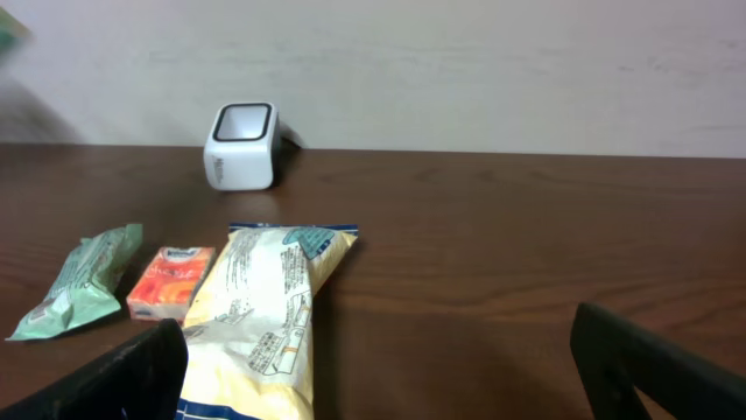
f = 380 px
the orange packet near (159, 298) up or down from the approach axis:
Down
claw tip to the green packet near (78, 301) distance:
12.2in
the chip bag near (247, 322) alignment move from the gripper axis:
3.4in to the left and 4.3in down
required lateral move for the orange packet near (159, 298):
Left
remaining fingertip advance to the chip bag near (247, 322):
5.2in
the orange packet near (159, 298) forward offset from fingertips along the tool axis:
6.8in
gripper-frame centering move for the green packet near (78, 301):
9.2in to the left and 4.7in down
